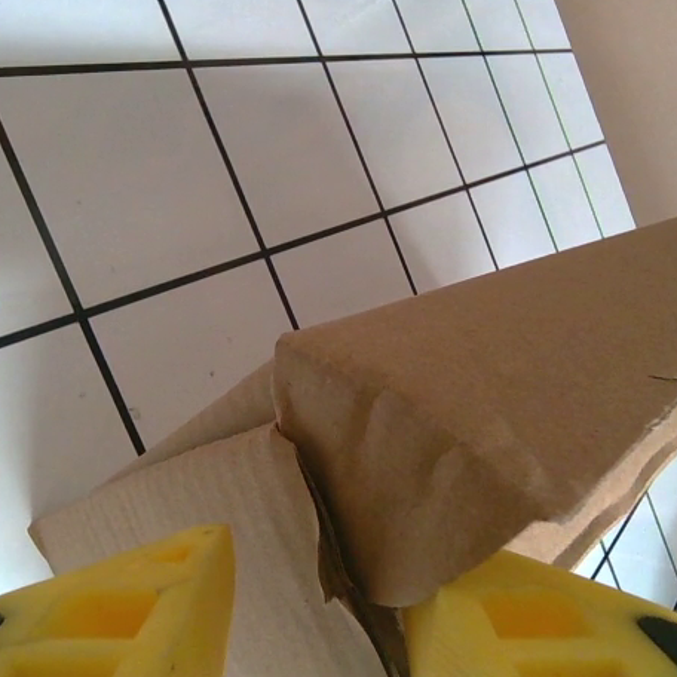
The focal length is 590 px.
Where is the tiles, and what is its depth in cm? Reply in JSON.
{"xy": [57, 202], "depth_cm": 23.3}
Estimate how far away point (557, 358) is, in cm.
9.9
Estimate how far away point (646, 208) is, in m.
0.662
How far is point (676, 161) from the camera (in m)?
0.630
